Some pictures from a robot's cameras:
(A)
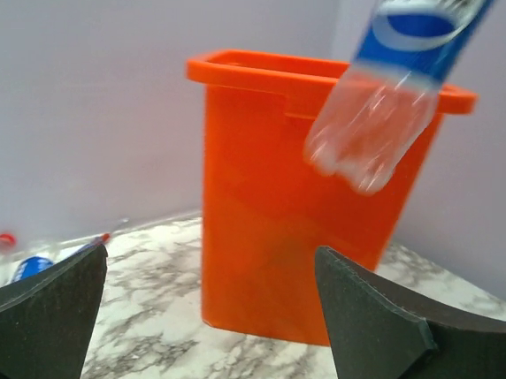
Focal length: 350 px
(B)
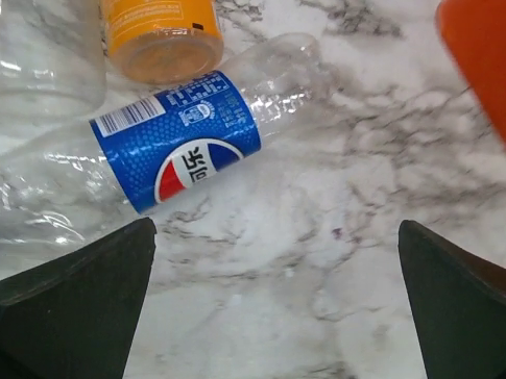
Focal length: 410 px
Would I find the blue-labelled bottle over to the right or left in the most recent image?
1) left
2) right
1) left
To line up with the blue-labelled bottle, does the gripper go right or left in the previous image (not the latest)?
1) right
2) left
1) right
